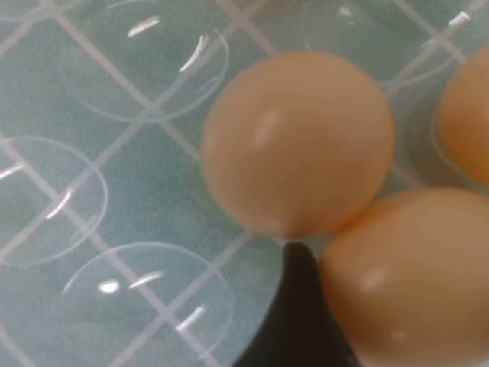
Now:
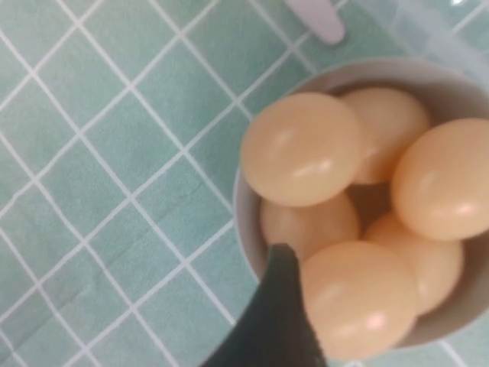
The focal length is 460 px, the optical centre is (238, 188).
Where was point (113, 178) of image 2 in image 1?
out of view
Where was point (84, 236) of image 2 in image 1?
out of view
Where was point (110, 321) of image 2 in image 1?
out of view
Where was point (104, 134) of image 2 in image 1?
out of view
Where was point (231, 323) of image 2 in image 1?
out of view
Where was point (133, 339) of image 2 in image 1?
out of view
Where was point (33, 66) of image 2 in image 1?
out of view
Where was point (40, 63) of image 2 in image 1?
out of view
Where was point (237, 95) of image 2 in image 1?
out of view
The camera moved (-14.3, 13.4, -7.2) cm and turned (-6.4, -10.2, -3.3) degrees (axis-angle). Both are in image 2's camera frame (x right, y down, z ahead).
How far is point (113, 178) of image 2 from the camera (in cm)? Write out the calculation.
Same point in image 1: out of view, so can't triangulate
Depth by eye: about 26.3 cm
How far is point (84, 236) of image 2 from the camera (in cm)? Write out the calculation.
Same point in image 1: out of view, so can't triangulate
Depth by eye: about 26.9 cm
